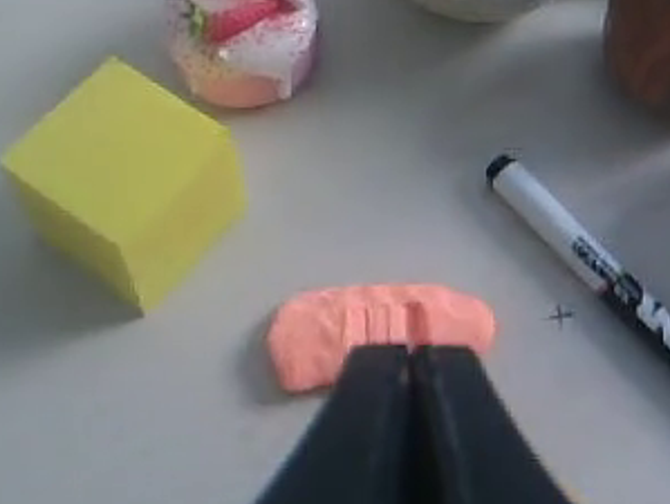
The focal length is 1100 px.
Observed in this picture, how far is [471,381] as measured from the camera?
4.20 inches

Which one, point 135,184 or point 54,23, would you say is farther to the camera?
point 54,23

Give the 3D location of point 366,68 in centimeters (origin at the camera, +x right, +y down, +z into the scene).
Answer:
(1.4, -8.4, 49.7)

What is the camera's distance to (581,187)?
0.468 meters

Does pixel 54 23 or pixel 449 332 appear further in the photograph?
pixel 54 23

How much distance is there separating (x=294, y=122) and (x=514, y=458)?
0.400 m

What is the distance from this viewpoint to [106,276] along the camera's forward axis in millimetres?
439

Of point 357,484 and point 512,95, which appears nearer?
point 357,484

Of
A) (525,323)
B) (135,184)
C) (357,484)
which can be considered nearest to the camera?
(357,484)

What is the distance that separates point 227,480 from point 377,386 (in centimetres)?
32.0

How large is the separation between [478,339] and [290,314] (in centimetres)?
7.3

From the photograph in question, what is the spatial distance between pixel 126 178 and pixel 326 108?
116mm

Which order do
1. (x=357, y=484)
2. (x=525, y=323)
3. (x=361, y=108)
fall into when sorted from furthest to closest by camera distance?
(x=361, y=108)
(x=525, y=323)
(x=357, y=484)

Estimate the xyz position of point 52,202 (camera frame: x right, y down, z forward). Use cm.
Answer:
(-10.0, -1.8, 40.0)

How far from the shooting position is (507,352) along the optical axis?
0.435 metres

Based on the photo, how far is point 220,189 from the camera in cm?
43.1

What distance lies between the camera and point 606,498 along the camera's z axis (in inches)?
16.12

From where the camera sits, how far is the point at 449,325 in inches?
16.88

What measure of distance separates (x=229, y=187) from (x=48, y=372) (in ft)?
0.316

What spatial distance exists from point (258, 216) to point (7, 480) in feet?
0.444

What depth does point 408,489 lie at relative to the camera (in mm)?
98

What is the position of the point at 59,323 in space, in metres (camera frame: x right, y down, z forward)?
(-0.106, 0.027, 0.442)

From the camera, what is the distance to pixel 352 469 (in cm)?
9.1
